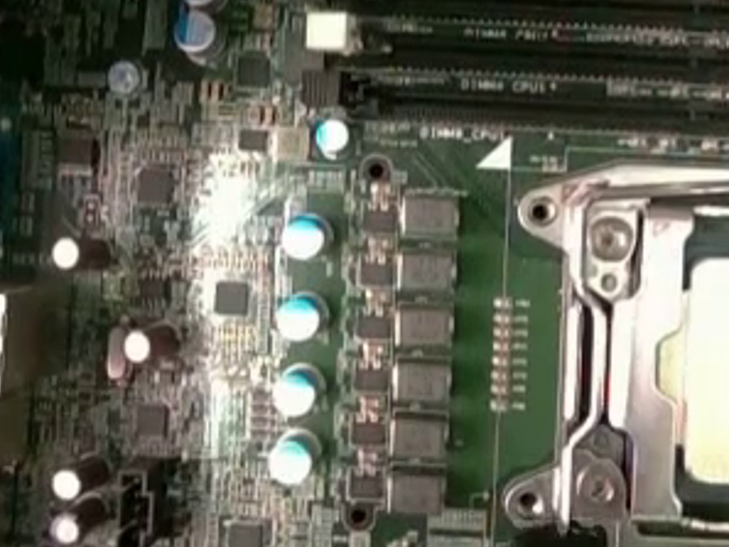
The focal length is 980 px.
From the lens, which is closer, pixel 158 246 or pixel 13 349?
pixel 13 349

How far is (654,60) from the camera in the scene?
179mm

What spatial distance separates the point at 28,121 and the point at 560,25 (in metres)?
0.105

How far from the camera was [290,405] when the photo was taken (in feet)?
0.602

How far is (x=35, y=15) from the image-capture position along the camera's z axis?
19.3 cm

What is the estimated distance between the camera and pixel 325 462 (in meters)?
0.191

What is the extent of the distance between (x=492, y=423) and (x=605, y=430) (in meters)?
0.021

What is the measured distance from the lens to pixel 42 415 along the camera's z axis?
7.71 inches

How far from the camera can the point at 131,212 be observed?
193 millimetres

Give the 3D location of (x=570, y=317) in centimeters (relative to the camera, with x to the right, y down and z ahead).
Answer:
(3.9, 0.8, 18.2)

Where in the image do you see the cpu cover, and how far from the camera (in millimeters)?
(614, 315), 180 millimeters

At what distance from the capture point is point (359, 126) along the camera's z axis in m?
0.187

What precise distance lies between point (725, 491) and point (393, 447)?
0.204 ft

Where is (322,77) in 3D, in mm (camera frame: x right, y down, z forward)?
(-7, -35, 170)

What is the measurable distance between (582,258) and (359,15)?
6.2 cm

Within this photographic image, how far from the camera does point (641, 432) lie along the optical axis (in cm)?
17.9
